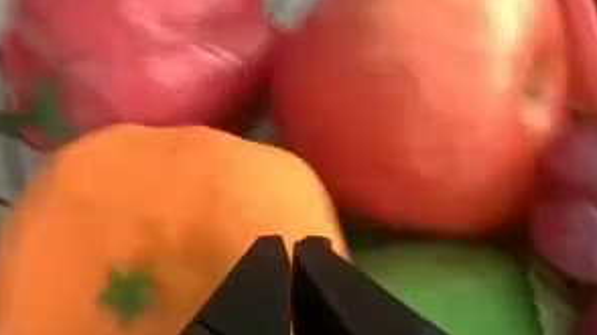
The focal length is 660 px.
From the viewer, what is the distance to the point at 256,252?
0.098 meters

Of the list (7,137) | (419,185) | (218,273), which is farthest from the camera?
(7,137)

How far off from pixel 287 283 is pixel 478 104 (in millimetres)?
79

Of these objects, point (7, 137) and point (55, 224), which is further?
point (7, 137)

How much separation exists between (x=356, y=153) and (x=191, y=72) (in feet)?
0.148

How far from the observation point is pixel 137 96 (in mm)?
157

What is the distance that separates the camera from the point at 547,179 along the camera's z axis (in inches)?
6.15

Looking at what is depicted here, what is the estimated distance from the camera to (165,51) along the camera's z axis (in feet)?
0.525

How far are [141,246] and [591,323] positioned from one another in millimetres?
104

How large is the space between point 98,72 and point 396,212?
7.9 cm

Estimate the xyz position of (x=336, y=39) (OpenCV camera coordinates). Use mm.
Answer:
(8, -30, 156)

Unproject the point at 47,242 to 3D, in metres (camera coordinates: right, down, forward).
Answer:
(-0.045, 0.013, 0.114)

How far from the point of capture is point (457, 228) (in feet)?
0.526

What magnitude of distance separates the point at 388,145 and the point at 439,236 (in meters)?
0.029

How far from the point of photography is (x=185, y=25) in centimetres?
16.4

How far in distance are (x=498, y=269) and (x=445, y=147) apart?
0.034 metres

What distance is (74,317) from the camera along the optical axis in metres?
0.110

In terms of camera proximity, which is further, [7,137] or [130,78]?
[7,137]

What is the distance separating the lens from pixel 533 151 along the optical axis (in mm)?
155

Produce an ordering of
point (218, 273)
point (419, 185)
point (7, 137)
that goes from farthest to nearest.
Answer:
1. point (7, 137)
2. point (419, 185)
3. point (218, 273)

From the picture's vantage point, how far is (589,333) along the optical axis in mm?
154

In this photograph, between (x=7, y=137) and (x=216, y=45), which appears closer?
(x=216, y=45)

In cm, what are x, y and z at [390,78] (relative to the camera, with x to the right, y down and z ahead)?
(2.0, -2.0, 14.9)
